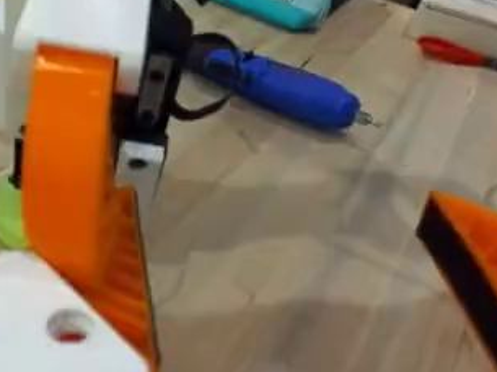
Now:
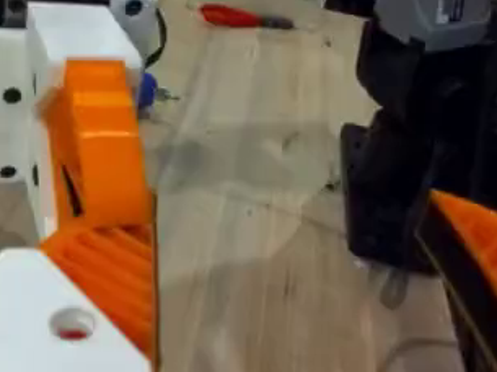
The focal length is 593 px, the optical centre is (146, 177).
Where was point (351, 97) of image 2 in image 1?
out of view
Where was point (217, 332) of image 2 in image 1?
[377, 366]
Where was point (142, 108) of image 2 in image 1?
[337, 127]
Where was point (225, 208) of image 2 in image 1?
[409, 243]
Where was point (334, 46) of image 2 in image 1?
out of view
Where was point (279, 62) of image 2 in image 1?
out of view
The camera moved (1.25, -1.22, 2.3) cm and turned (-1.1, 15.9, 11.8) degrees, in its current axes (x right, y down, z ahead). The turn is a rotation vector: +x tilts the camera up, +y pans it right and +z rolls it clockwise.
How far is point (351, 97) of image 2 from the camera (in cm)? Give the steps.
In image 1: out of view, so can't triangulate
Depth by eye ≈ 67.9 cm
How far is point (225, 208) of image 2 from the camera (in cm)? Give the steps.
In image 1: (409, 243)
Lens distortion: small
Without the rotation = (409, 243) rotated by (1.1, -15.9, -11.8) degrees = (236, 192)
Parallax in y = 192 - 208 = -16 px
Pixels from centre = 192 - 177 = 15 px
Depth = (focal length * move down - pixels from centre * move ahead) / parallax = (593 * (-1.22) - 15 * 2.3) / (-16) = (-723.46 - 34.5) / (-16) = -757.96 / (-16) = 47.4 cm
